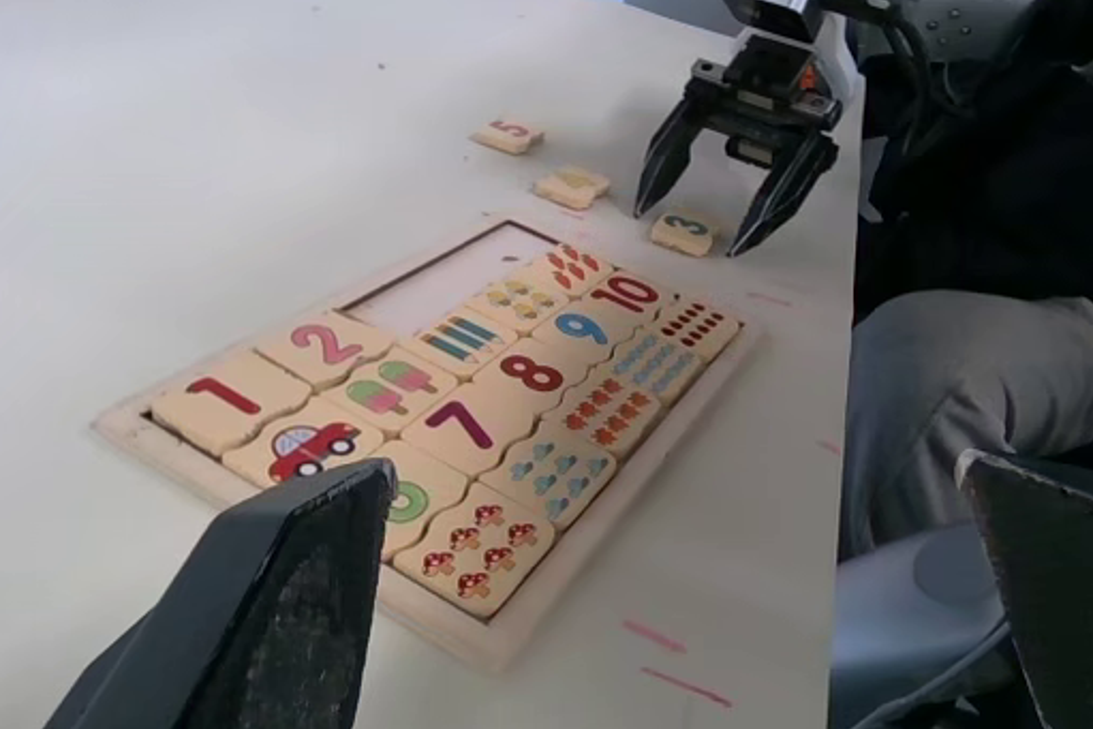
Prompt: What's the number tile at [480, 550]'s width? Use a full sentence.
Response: The real width of the number tile at [480, 550] is roughly 28 millimeters.

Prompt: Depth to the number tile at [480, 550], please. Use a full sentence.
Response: The number tile at [480, 550] sits 208 millimeters from the camera.

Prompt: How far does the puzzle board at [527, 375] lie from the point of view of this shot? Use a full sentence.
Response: Looking through the camera, the puzzle board at [527, 375] is about 270 millimeters away.

